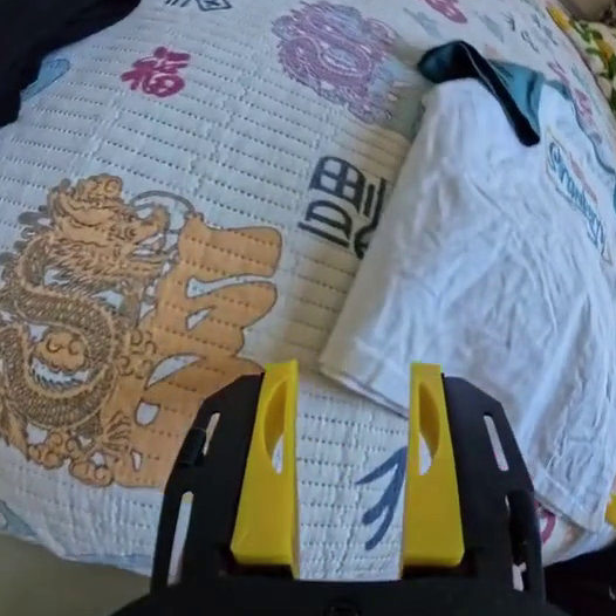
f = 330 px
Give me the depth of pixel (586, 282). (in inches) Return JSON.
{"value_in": 14.4}

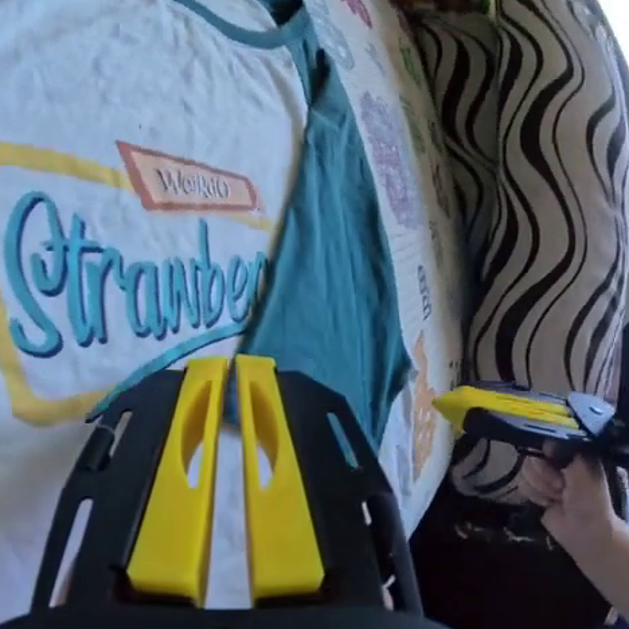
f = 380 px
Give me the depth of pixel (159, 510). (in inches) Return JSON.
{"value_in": 2.6}

